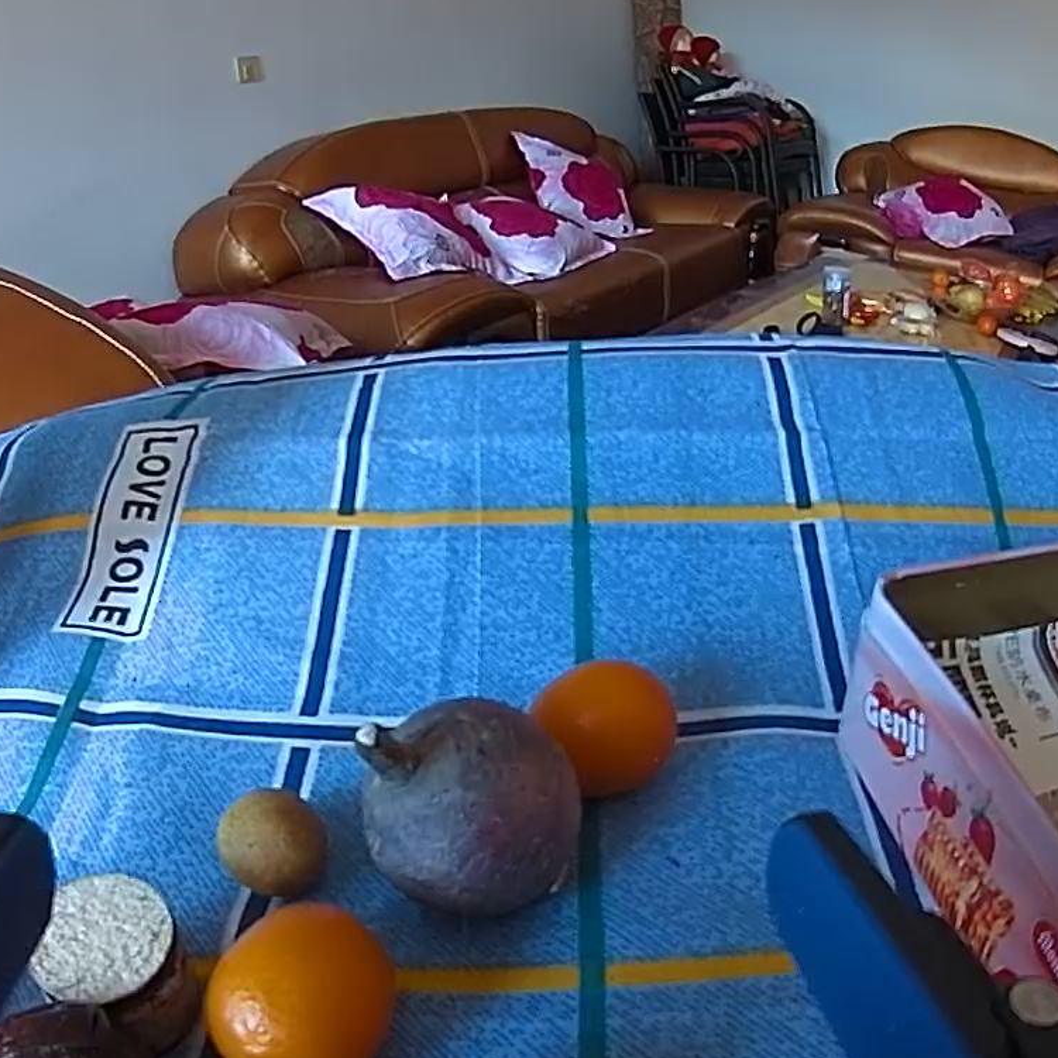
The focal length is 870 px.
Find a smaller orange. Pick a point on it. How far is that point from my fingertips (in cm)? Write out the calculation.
Where the fingertips would meet: at (405, 798), depth ~ 13.1 cm
Smaller orange: at (605, 728), depth ~ 19.9 cm
Ahead = object depth - fingertip depth = 19.9 - 13.1 = 6.8 cm
Right of the fingertips ~ 4.7 cm
Down from the fingertips ~ 0.2 cm
Distance = sqrt(ahead**2 + right**2 + down**2) = sqrt(6.8**2 + 4.7**2 + 0.2**2) = 8.3 cm
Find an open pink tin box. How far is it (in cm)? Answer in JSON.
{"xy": [968, 823], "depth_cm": 14.7}
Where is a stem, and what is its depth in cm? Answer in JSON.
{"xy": [473, 803], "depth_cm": 16.5}
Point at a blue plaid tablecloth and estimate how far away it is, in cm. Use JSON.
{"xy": [459, 484], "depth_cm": 29.0}
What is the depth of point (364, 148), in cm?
240.8
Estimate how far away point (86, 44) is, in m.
1.88
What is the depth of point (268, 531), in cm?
28.7
